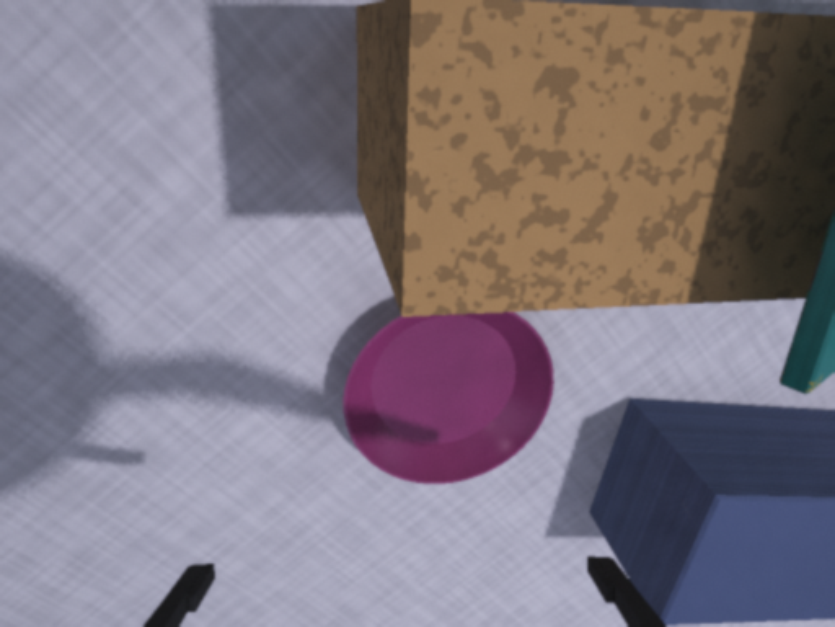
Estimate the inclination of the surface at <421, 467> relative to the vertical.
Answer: 42 degrees
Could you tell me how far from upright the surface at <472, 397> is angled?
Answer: 90 degrees
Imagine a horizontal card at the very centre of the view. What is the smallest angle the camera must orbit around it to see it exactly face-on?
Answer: 27 degrees
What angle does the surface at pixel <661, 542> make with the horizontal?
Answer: 90 degrees
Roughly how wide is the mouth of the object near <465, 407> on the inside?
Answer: 7.0 cm
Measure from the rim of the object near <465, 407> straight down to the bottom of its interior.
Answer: 1.0 cm
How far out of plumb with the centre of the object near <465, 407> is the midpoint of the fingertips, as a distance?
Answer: 2.8 cm
